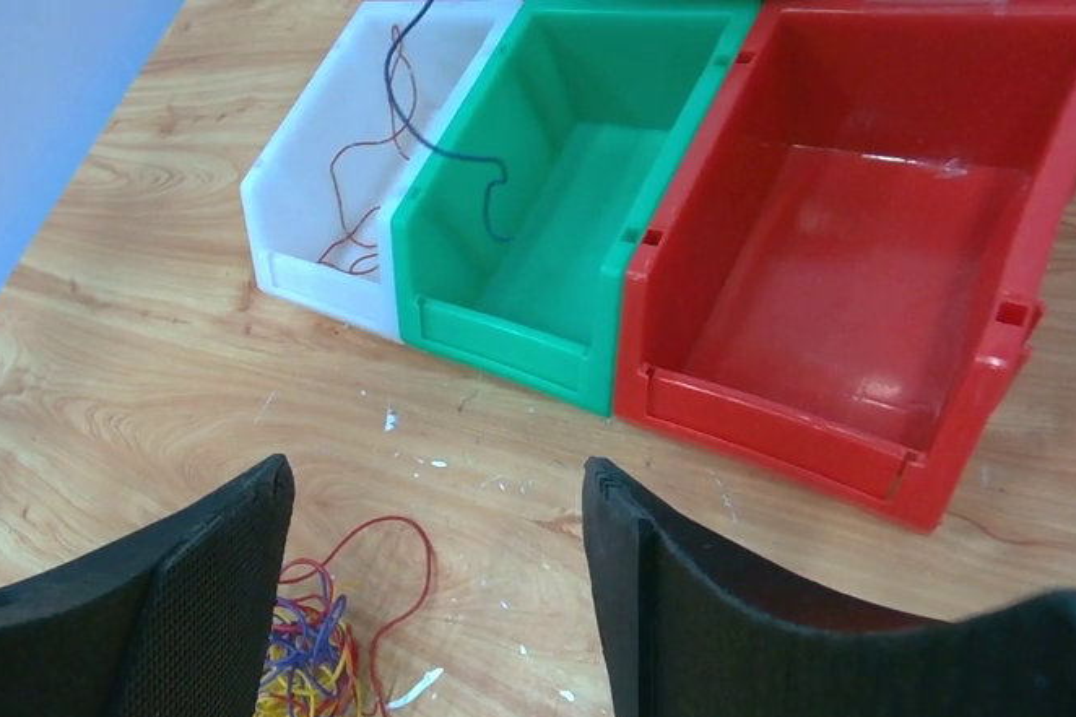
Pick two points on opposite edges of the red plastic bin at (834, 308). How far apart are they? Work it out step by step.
Physical size: about 12.2 cm
Edge pixels: (694, 139), (1042, 271)
Size in pixels = sqrt((1042 - 694)^2 + (271 - 139)^2) = 372 px
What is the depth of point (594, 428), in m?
0.33
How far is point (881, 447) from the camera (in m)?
0.23
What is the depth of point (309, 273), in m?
0.39
